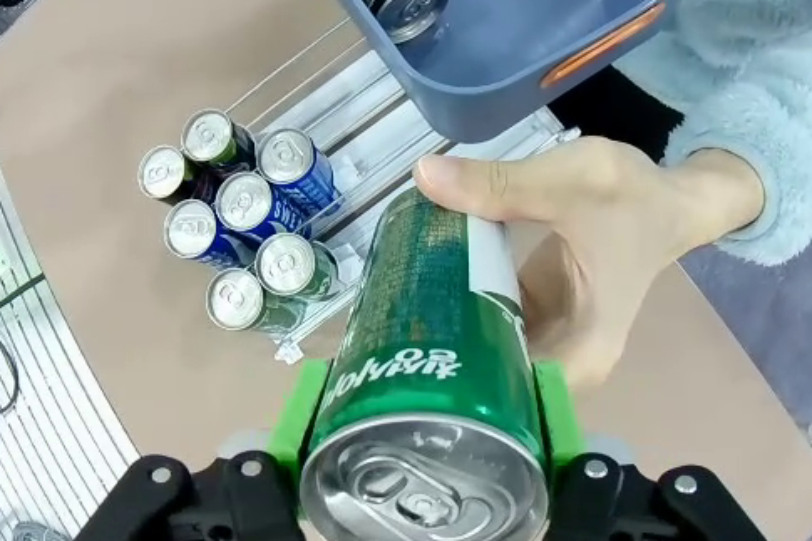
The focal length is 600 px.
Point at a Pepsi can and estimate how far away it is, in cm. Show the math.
Location: (292, 161)
Opposite edges: (280, 187), (321, 153)
Span in pixels = √((321 − 280)² + (187 − 153)²) = 53 px
True span ≈ 4.6 cm
Depth = focal length × true span / span in pixels = 600 × 4.6 / 53 = 52.1 cm
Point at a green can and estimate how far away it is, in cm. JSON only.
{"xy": [422, 474], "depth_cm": 10.4}
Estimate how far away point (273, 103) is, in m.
0.670
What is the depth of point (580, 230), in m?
0.217
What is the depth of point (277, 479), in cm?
9.9
